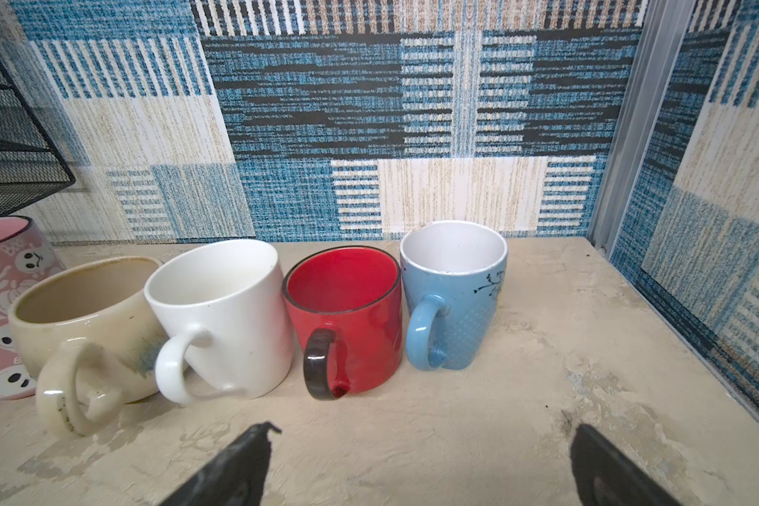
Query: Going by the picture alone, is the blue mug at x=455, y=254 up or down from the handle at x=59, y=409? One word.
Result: Up
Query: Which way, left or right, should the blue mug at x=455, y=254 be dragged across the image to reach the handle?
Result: Left
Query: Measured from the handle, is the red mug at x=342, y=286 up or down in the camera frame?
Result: Up
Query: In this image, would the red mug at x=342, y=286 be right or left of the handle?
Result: Right
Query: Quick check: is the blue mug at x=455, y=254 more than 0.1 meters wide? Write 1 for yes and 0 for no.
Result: 0
